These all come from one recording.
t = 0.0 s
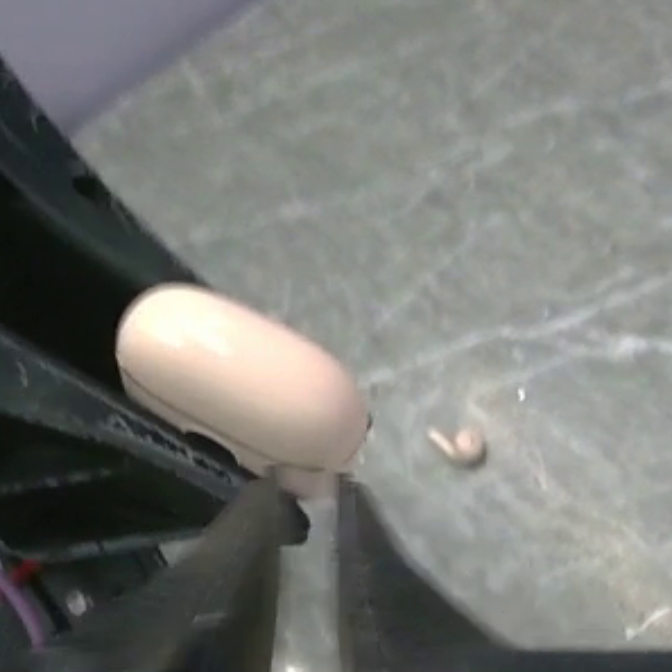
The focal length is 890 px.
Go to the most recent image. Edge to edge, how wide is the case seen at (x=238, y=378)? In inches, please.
about 1.1 inches
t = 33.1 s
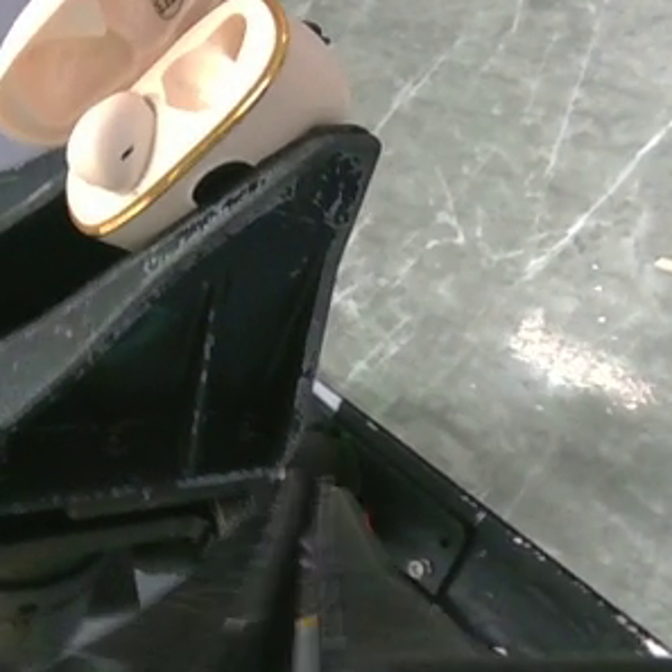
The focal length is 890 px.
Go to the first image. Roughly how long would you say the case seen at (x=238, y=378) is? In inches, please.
about 2.1 inches
